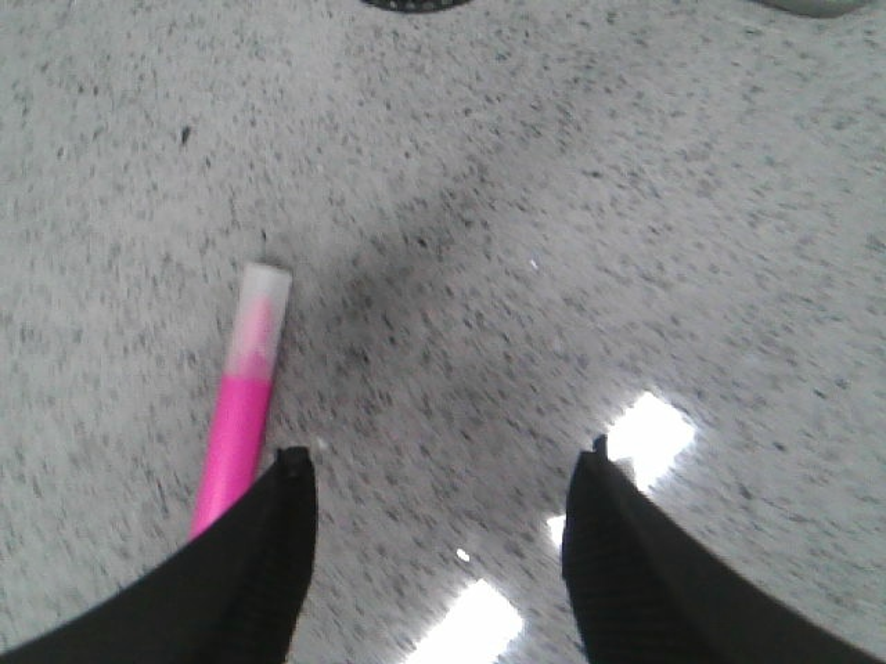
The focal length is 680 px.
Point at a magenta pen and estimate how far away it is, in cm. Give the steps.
Location: (242, 412)
Edges: (218, 398), (268, 408)
Size in pixels = √((268 - 218)² + (408 - 398)²) = 51 px
Real size ≈ 1.6 cm
Distance = focal length · real size / size in pixels = 680 · 1.6 / 51 = 21.3 cm
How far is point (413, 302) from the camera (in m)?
0.226
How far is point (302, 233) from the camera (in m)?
0.231
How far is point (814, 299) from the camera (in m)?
0.215
